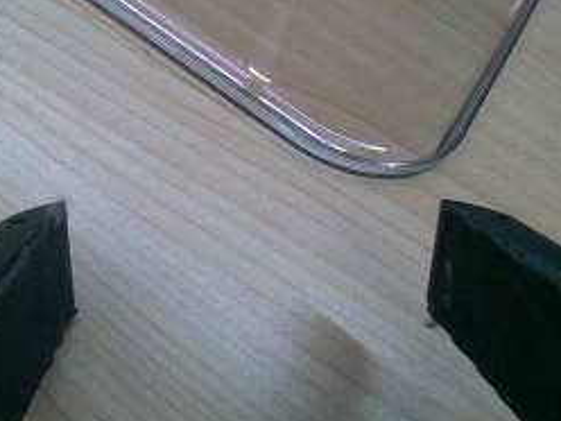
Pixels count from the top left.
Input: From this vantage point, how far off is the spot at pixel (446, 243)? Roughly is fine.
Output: It's roughly 9 cm from the lens.
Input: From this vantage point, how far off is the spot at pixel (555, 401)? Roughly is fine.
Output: It's roughly 7 cm from the lens.
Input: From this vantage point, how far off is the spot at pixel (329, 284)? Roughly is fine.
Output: It's roughly 13 cm from the lens.
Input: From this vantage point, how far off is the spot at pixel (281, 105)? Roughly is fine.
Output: It's roughly 16 cm from the lens.
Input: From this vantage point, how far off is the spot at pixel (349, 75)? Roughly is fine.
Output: It's roughly 17 cm from the lens.
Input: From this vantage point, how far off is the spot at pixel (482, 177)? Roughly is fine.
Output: It's roughly 17 cm from the lens.
